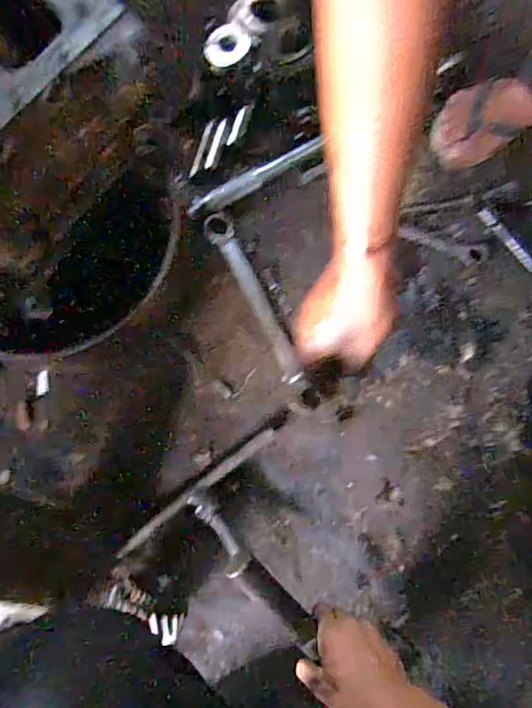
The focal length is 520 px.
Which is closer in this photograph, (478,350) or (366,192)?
(366,192)

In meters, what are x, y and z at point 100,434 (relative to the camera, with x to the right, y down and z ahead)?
(-0.209, 0.102, 0.654)

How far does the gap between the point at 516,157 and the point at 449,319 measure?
0.243 m

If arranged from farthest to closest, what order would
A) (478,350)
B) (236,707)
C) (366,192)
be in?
(478,350) → (236,707) → (366,192)

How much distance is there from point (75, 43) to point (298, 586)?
0.599 m

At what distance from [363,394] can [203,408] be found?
21.3cm

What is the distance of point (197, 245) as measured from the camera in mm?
728

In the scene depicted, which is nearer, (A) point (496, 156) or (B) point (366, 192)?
(B) point (366, 192)

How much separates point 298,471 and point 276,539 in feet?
0.288

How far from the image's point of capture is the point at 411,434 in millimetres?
674

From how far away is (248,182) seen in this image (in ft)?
2.391

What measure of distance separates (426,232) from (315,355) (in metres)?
0.412

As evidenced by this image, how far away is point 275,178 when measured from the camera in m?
0.727

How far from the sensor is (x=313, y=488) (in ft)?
2.179

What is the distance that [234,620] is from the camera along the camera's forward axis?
0.625 meters

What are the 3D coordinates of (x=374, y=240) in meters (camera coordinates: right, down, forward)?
(0.072, -0.076, 0.347)

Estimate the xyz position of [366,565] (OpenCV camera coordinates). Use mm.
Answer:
(122, 259, 633)

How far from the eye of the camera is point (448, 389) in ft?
2.243

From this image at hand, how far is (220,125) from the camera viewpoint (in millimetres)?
763

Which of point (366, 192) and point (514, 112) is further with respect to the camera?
point (514, 112)

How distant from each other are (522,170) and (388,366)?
32.7 cm

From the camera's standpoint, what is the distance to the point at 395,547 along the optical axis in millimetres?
640

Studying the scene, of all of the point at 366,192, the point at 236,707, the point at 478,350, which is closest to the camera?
the point at 366,192
